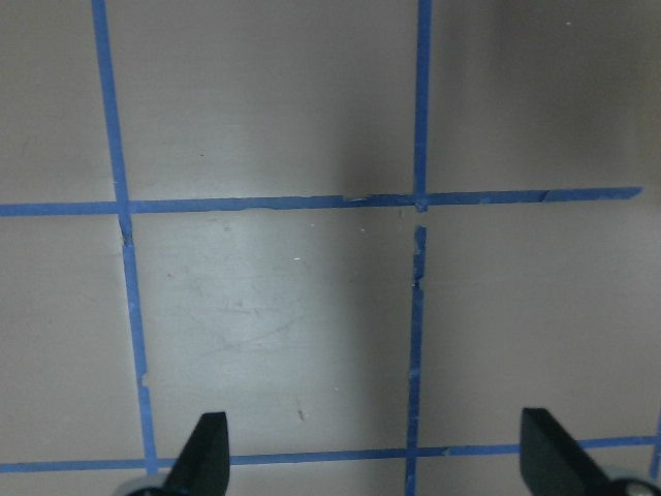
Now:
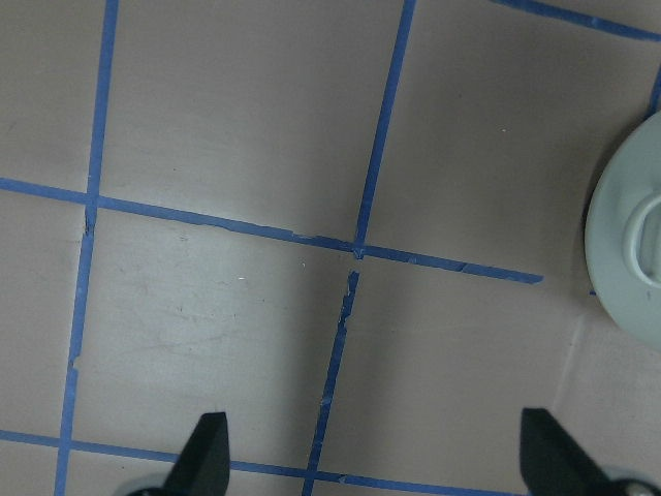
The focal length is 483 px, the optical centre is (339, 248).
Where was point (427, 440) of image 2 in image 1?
[533, 396]
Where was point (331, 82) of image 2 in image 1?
[353, 14]
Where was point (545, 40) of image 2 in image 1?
out of view
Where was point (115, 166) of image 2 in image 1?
[137, 164]
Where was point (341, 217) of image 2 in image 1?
[394, 169]
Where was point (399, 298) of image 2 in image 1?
[475, 246]
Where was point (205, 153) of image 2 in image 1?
[229, 128]
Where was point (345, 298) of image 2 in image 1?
[415, 257]
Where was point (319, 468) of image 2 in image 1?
[419, 445]
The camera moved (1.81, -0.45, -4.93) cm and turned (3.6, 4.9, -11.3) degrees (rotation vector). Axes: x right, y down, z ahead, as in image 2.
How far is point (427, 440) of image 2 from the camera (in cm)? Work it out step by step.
In image 1: (533, 396)
Lens distortion: small
Without the rotation = (533, 396) rotated by (-3.6, -4.9, 11.3) degrees = (456, 456)
Disparity in x = 456 - 427 = 29 px
Pixels from centre = 456 - 339 = 117 px
Depth = (focal length · move right - pixels from centre · move ahead) / disparity = (483 · 1.81 - 117 · (-4.93)) / 29 = (874.23 - (-576.81)) / 29 = 1451.04 / 29 = 50.0 cm
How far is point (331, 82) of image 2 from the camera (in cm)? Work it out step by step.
In image 1: (353, 14)
Lens distortion: small
Without the rotation = (353, 14) rotated by (-3.6, -4.9, 11.3) degrees = (353, 54)
Disparity in y = 54 - 82 = -28 px
Pixels from centre = 54 - 248 = -194 px
Depth = (focal length · move down - pixels from centre · move ahead) / disparity = (483 · (-0.45) - (-194) · (-4.93)) / (-28) = (-217.35 - 956.42) / (-28) = -1173.77 / (-28) = 41.9 cm
